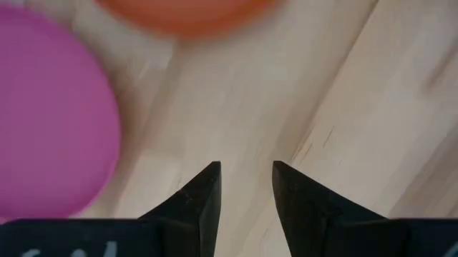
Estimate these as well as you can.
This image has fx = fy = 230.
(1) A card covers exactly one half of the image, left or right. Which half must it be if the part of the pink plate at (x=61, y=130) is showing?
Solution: right
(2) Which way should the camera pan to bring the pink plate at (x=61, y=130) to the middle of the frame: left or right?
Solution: left
